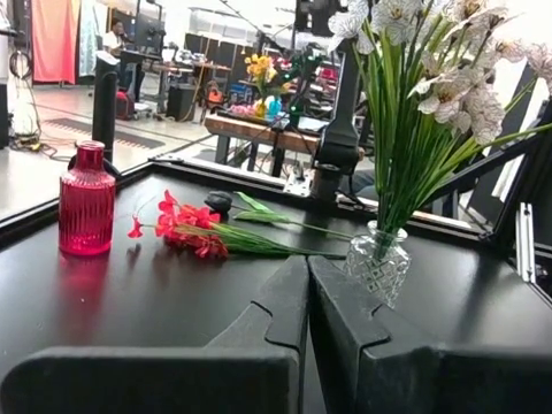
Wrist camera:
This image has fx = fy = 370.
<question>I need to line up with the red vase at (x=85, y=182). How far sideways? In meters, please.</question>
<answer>left: 0.222 meters</answer>
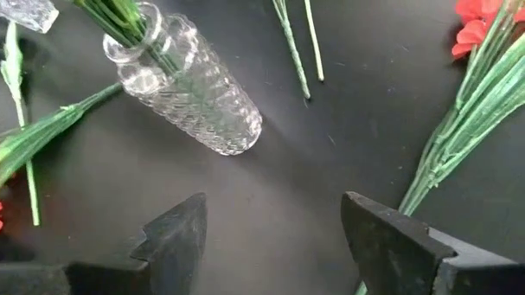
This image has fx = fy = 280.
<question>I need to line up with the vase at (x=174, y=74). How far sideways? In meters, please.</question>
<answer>left: 0.051 meters</answer>
